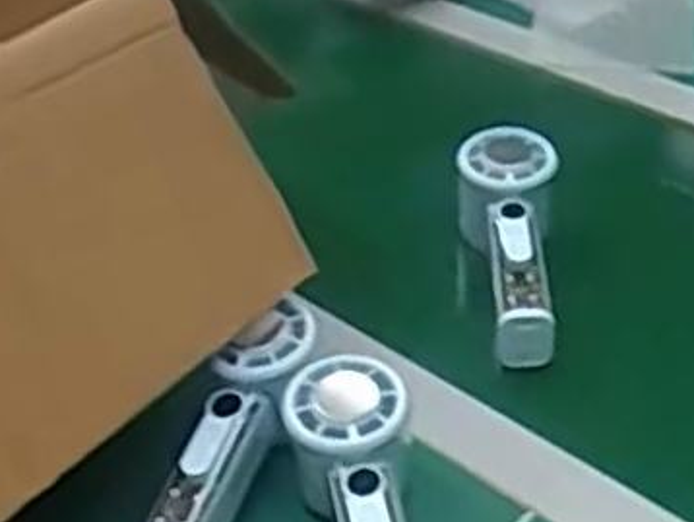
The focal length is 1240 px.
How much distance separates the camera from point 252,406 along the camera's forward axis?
59.1cm

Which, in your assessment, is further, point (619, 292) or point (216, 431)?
point (619, 292)

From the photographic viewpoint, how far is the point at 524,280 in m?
0.667

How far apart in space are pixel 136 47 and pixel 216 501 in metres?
0.206

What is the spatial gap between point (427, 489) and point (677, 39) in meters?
0.492

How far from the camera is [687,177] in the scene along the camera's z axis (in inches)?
34.53

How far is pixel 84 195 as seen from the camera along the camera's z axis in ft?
1.702

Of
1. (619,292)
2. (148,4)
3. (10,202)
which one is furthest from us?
(619,292)

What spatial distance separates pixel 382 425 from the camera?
1.820 feet

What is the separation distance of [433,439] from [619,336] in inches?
13.95

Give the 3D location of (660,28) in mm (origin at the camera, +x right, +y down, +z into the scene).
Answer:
(238, -177, 939)

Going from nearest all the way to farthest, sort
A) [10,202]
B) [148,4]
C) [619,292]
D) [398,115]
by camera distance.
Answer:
1. [10,202]
2. [148,4]
3. [619,292]
4. [398,115]

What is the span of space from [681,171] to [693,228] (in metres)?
0.044

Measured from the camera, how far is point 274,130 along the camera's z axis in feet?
4.263

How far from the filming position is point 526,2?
97.9 cm

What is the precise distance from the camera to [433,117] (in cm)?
113.8

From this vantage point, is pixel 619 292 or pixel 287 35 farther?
pixel 287 35

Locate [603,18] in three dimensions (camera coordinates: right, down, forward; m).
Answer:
(0.196, -0.185, 0.943)

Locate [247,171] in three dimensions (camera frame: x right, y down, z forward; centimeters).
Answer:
(-4.4, -4.0, 55.6)

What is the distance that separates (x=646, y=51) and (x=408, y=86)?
271 millimetres

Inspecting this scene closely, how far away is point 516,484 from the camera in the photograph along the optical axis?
1.953 ft

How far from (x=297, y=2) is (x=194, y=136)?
0.547 metres

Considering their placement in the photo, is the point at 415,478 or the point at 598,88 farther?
the point at 598,88
